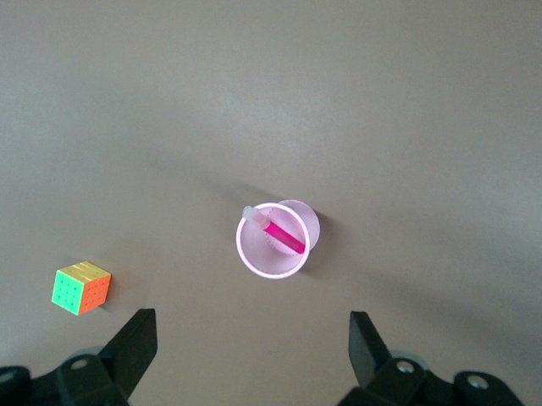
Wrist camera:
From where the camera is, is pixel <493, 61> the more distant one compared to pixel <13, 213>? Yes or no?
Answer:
no
